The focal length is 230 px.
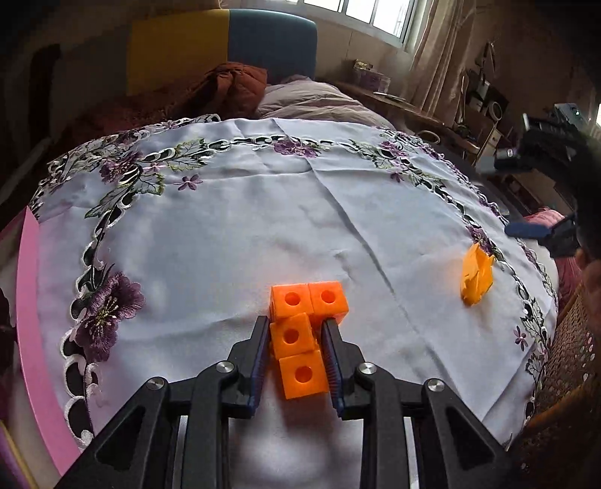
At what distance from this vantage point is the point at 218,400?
6.0 centimetres

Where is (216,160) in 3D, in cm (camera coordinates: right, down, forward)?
(-9.0, -11.5, 23.2)

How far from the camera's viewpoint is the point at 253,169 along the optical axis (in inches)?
9.11

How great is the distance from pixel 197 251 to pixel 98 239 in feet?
0.325

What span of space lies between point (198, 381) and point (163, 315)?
0.065m

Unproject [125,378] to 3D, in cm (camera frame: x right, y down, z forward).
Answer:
(-8.9, 6.1, 8.5)

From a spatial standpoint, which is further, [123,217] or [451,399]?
[123,217]

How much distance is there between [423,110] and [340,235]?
66.16 inches

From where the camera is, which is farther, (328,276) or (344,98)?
(344,98)

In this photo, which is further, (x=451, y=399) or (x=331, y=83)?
(x=331, y=83)

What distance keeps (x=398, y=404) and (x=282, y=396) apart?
6.3 centimetres

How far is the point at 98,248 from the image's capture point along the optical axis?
0.442ft

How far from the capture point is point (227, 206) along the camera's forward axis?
0.186 meters

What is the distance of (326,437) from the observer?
0.089m

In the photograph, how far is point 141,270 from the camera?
12.9 cm

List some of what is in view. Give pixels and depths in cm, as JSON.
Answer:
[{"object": "blocks", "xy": [301, 335], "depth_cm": 10.7}]

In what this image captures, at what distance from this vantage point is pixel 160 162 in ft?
0.714

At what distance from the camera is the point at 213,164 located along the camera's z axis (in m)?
0.226
